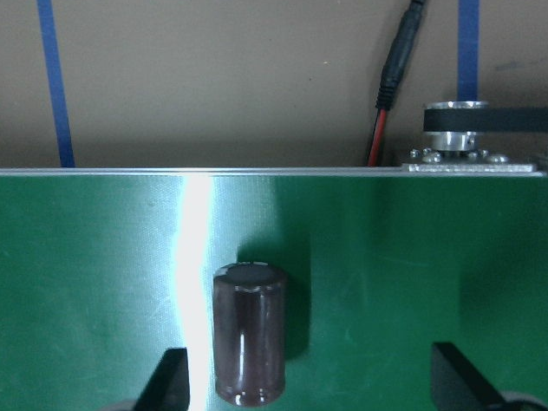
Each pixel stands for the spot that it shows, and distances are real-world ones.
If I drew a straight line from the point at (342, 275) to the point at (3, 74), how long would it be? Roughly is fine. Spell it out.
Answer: Twenty-five centimetres.
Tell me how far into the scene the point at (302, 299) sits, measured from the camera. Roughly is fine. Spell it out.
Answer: Eighteen centimetres.
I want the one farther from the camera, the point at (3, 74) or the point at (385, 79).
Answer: The point at (3, 74).
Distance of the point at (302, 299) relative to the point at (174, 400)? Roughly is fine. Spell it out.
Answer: Seven centimetres.
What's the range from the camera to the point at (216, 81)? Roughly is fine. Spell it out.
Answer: Twenty-three centimetres.
